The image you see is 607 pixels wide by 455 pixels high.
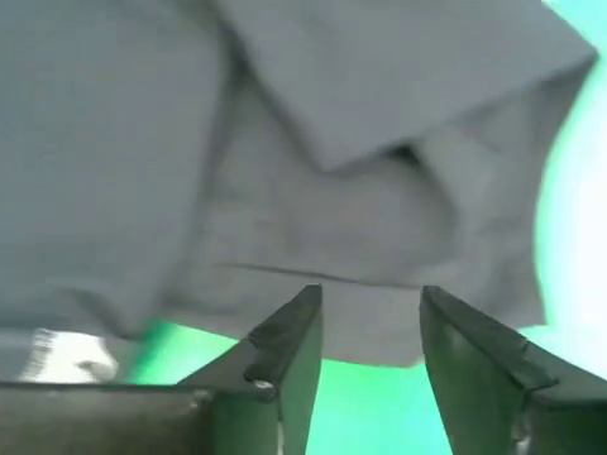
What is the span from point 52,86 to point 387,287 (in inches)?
7.58

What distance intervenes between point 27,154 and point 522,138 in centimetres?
25.6

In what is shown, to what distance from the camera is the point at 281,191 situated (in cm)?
20.9

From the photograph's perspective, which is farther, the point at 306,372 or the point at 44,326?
the point at 44,326

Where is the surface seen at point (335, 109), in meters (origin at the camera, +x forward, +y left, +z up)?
(0.197, -0.016, 0.057)

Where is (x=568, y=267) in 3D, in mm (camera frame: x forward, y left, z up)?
(229, -154, -23)

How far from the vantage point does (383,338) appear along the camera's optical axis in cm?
20.9

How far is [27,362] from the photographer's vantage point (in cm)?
19.4

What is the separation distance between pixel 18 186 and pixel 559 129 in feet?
0.944

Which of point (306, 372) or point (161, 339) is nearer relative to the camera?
point (306, 372)

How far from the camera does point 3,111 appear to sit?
20.1cm

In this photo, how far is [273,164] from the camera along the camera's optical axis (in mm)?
208

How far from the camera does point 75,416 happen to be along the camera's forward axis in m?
0.036

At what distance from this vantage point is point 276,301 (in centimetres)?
20.6

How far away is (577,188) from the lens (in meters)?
0.235

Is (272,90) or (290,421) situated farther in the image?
(272,90)

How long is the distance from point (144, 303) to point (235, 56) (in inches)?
4.98

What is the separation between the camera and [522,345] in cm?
7.0

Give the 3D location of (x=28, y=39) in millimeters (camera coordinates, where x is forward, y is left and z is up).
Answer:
(207, 135, 92)

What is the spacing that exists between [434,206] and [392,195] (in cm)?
2.4

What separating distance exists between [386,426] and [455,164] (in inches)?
5.62
